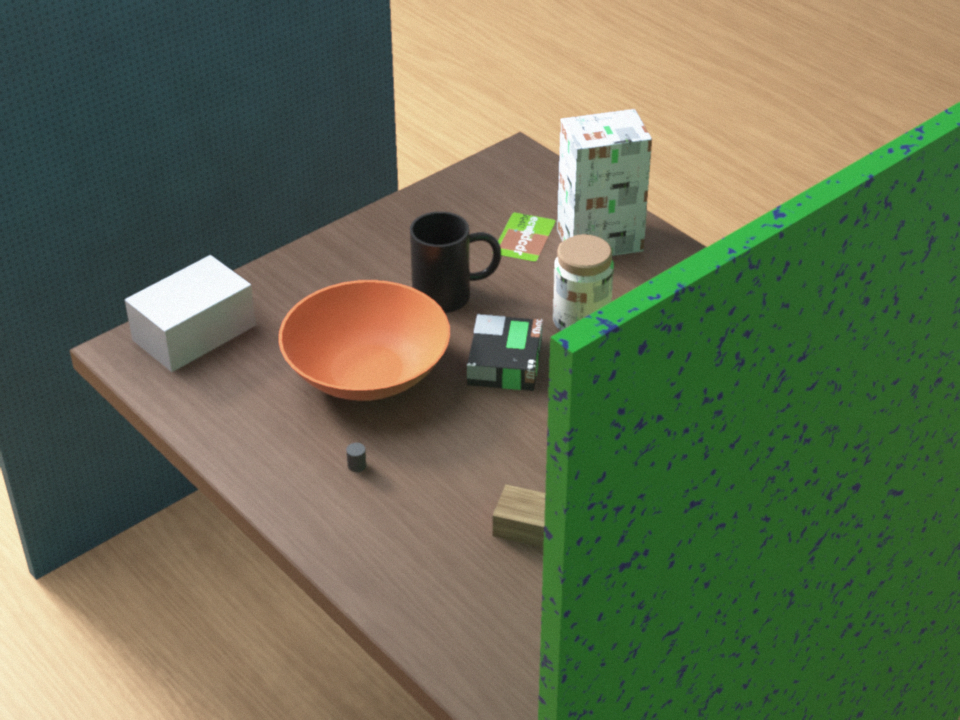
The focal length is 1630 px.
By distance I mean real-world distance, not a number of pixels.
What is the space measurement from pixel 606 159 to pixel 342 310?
339 mm

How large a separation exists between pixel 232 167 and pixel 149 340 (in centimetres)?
49.6

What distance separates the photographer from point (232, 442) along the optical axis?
1.67 m

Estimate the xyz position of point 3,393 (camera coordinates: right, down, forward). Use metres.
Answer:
(-0.622, 0.044, 2.126)

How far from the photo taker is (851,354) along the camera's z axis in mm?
1257

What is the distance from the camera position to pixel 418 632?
4.867 feet

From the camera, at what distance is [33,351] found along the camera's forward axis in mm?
2124

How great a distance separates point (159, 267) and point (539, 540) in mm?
859

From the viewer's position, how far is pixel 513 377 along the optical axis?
172.1 centimetres

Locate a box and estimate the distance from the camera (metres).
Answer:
(504, 352), 1.733 metres

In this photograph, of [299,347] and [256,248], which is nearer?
[299,347]

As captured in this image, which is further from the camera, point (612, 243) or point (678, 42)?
point (678, 42)

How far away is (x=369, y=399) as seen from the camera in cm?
168.6

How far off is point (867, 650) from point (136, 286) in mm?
1089

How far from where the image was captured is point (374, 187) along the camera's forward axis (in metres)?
2.40

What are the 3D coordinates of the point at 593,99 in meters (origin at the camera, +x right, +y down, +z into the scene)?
(0.231, -0.530, 3.316)

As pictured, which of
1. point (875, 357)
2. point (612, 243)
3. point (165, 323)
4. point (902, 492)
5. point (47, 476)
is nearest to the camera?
point (875, 357)

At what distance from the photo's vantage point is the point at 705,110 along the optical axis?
3283mm
